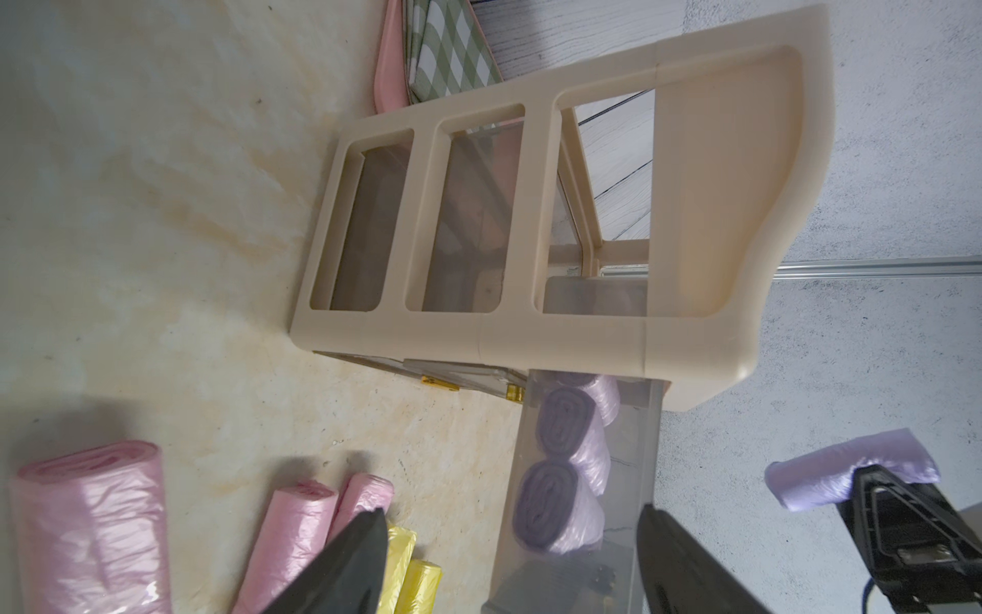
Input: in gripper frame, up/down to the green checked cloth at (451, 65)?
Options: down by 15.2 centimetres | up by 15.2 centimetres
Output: up by 15.2 centimetres
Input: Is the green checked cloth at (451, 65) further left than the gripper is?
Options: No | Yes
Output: Yes
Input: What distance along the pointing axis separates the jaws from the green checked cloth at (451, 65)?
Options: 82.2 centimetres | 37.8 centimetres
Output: 37.8 centimetres
